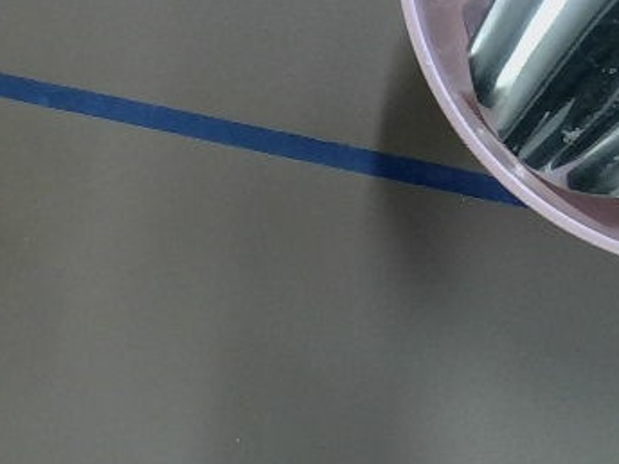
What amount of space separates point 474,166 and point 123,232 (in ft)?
0.492

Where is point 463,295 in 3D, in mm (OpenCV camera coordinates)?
(63, 26, 334)

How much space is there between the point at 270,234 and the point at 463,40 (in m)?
0.117

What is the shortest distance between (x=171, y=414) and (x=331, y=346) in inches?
2.96

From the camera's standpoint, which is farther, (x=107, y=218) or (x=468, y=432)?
(x=107, y=218)

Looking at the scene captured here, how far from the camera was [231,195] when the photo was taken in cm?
35.3

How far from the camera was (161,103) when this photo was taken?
359mm

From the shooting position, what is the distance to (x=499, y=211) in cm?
33.1

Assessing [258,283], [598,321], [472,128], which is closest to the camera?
[472,128]

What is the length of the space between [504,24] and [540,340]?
131 mm

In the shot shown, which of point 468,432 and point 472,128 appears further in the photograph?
point 468,432

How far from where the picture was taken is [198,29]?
356mm

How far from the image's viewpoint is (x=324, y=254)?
34.5cm

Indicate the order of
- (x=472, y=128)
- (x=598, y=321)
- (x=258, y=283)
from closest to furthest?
(x=472, y=128)
(x=598, y=321)
(x=258, y=283)

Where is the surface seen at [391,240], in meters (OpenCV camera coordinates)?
(0.034, 0.003, 0.340)

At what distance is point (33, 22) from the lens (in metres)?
0.370

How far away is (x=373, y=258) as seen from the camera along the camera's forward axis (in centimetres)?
34.1

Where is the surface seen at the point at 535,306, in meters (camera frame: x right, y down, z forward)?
(0.091, 0.030, 0.328)

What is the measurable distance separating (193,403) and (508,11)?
0.667ft

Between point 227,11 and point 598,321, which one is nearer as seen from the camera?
point 598,321

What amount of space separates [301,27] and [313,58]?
0.044 ft

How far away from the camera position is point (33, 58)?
1.212ft

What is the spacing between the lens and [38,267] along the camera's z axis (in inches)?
14.50
